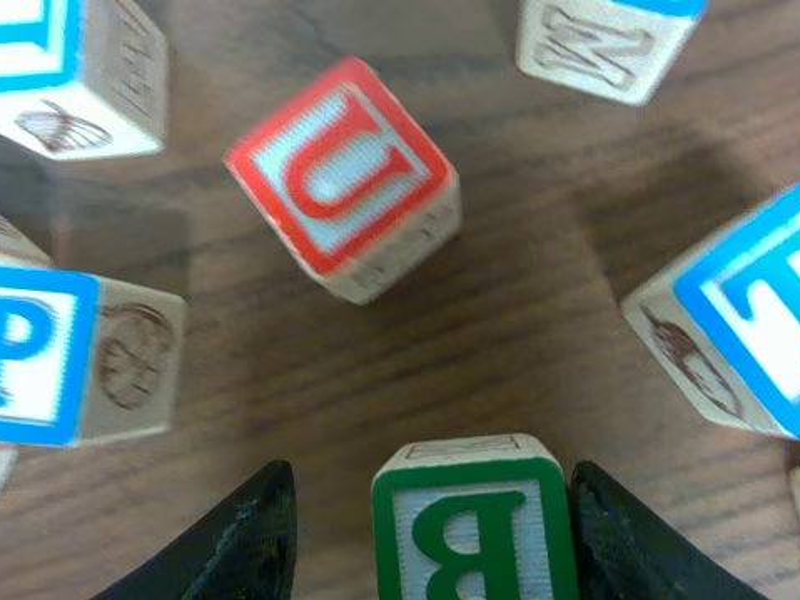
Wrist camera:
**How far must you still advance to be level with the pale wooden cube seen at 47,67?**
3.7 centimeters

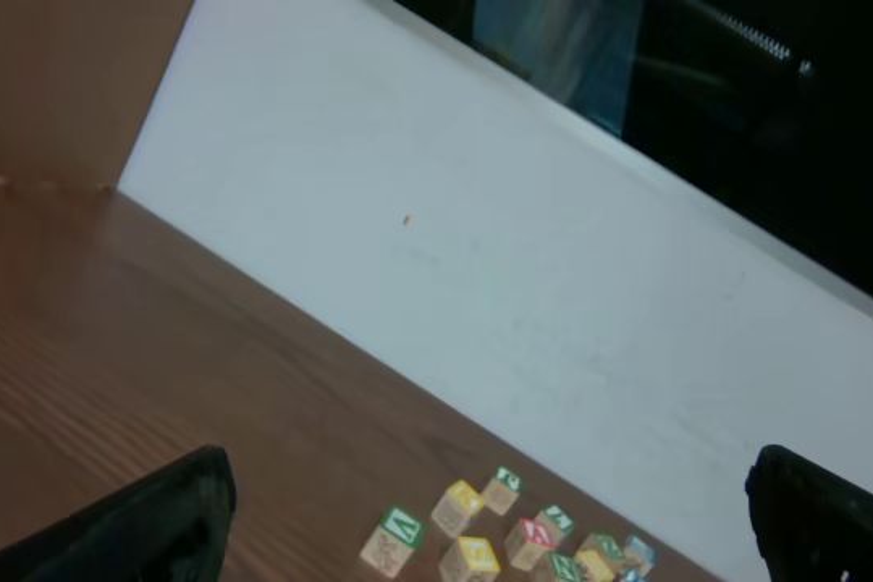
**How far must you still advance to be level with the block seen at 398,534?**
18.7 centimeters

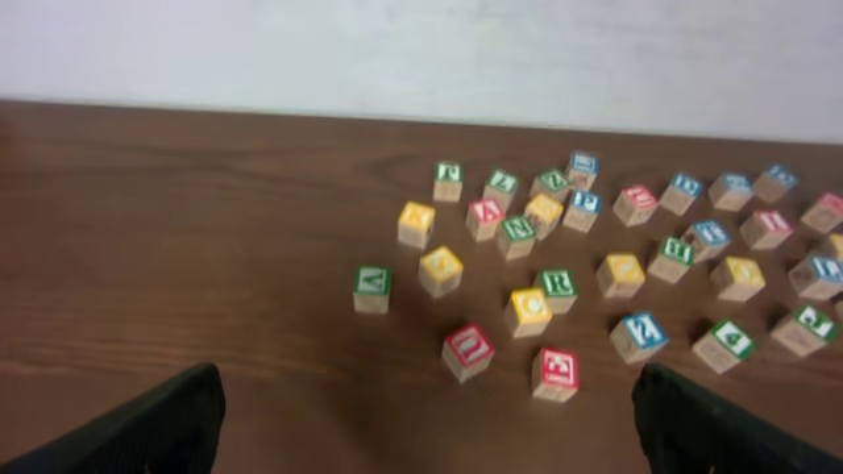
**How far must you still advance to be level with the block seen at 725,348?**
21.1 centimeters

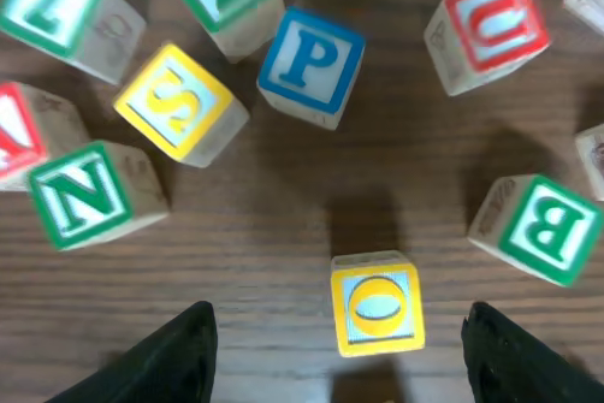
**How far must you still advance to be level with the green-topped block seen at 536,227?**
4.1 centimeters

